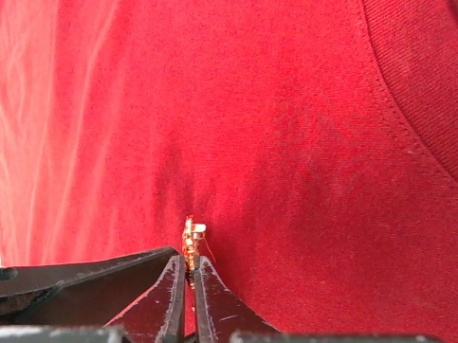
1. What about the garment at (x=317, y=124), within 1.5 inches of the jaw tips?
no
